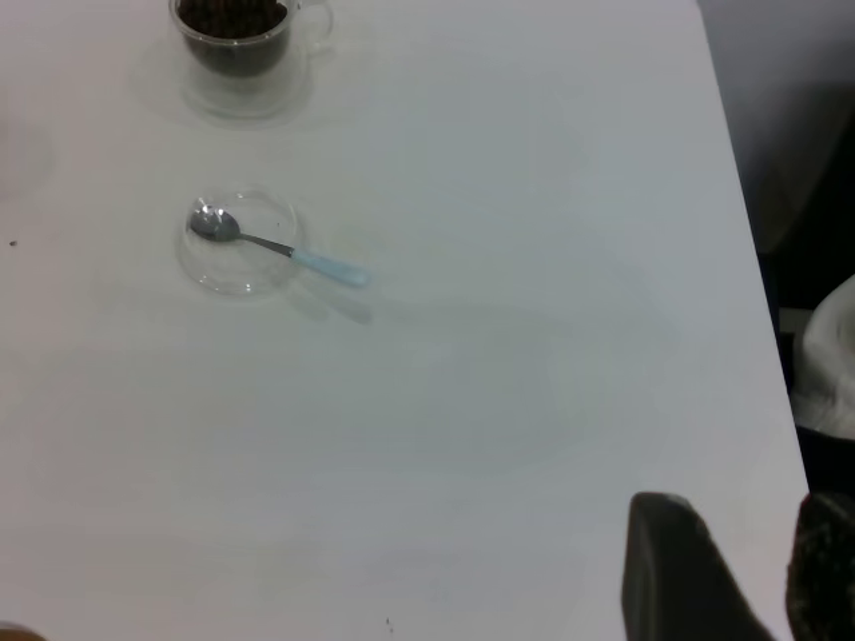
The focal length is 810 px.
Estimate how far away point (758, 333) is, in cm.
55.3
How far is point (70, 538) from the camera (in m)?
0.451
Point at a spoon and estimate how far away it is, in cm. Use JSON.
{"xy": [211, 223], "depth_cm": 55.9}
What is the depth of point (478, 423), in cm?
50.4
